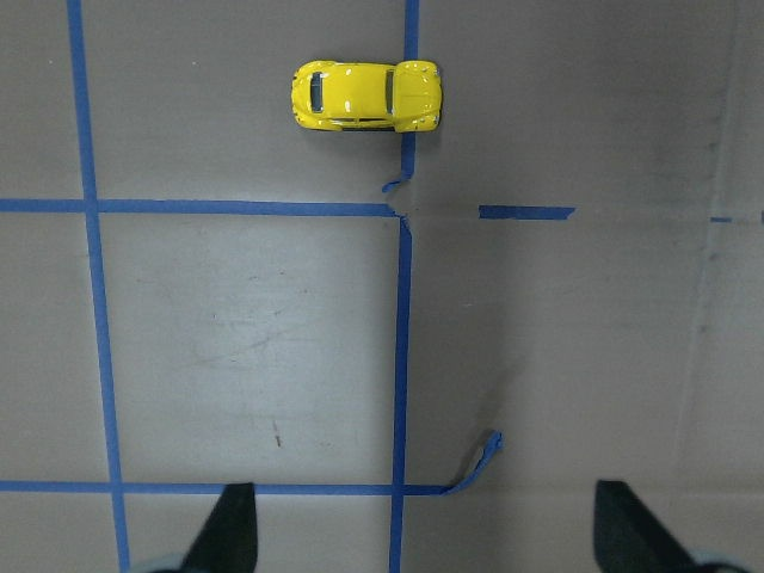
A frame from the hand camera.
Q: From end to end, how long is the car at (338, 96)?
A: Approximately 10.6 centimeters
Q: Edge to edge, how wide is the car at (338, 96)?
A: Approximately 4.3 centimeters
